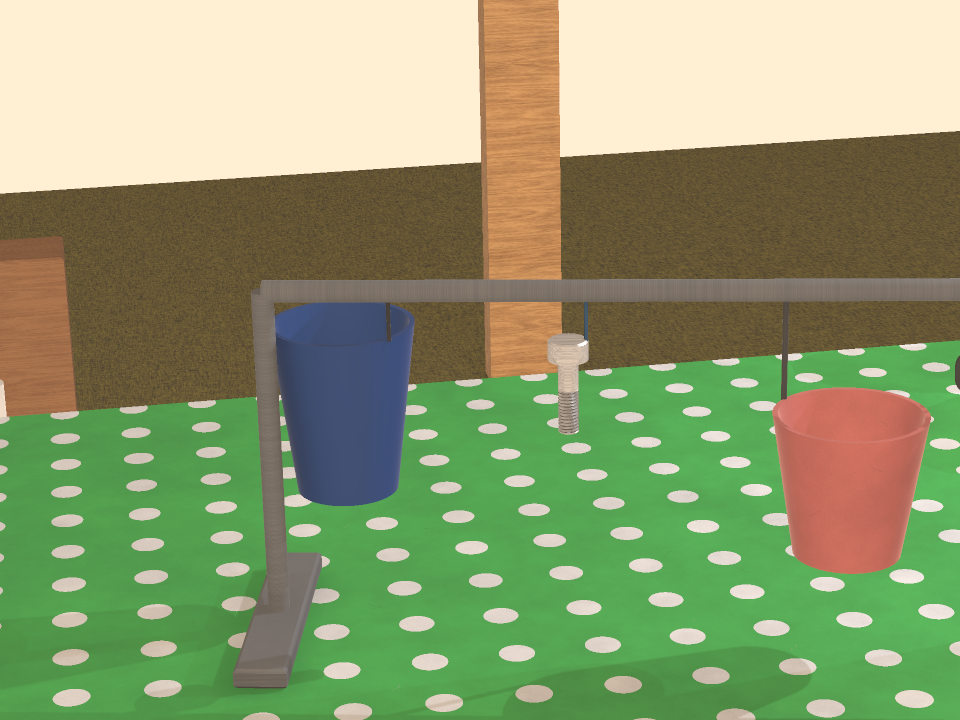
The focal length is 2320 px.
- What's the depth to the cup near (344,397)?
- 1.3 metres
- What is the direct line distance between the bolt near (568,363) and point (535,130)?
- 3.0 metres
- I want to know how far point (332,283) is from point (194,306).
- 3.7 metres
